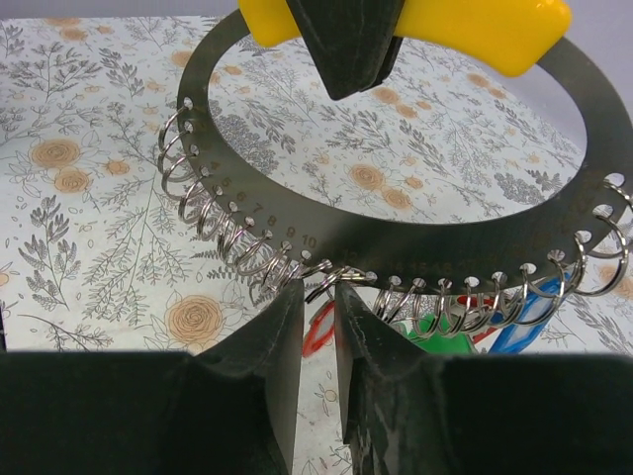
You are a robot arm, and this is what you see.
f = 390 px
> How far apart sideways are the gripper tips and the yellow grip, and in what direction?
44 mm right
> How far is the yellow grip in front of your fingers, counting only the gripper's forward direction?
13 mm
